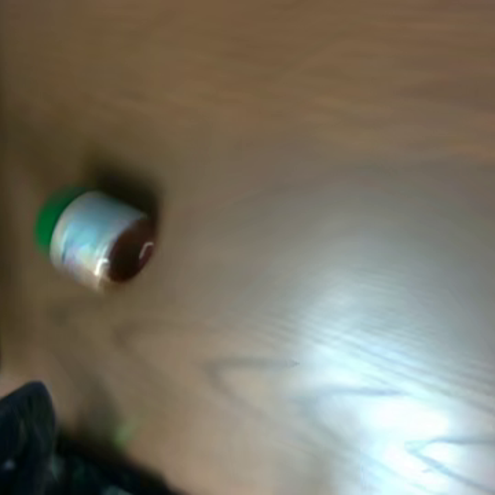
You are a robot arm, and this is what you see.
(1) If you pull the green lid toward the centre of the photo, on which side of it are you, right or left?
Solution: right
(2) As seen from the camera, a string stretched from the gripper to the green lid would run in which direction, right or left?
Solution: left
